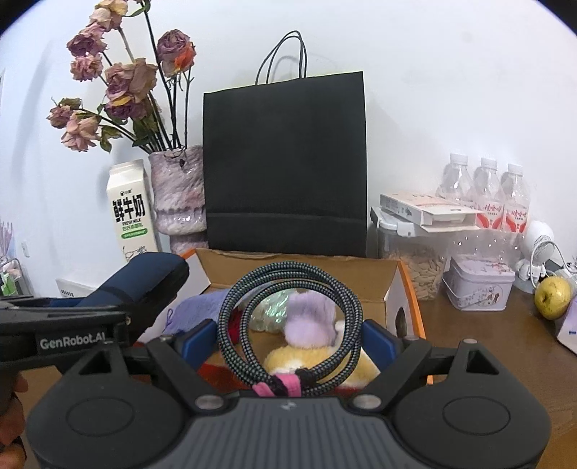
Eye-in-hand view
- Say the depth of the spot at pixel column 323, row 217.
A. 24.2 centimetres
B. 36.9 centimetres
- B
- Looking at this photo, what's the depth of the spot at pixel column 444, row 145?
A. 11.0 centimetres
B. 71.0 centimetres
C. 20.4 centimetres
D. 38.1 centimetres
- D
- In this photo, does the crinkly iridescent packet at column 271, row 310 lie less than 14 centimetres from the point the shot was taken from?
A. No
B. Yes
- A
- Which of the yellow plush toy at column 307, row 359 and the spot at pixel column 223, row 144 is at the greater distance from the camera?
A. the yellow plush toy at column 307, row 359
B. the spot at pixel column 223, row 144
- B
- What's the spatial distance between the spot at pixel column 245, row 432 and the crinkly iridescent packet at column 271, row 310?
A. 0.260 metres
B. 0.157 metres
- A
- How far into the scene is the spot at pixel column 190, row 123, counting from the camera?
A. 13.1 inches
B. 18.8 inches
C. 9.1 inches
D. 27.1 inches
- B
